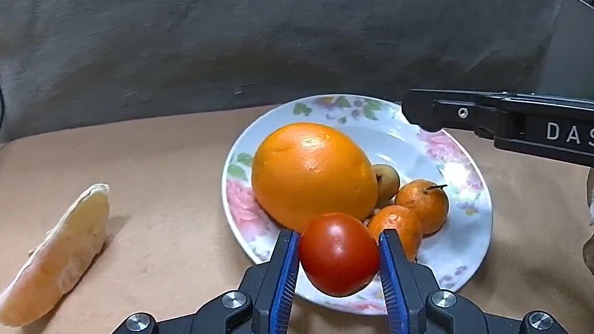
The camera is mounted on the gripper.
Query: Suppose each object is pasted where the other one was. Is the peeled citrus segment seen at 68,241 now to the right or left of the big orange seen at 308,169?
Result: right
Query: If the big orange seen at 308,169 is tapped gently on its right side as the camera sees it, so it shifts a bit, are the peeled citrus segment and the big orange seen at 308,169 closer together or further apart afterwards?
Result: closer together
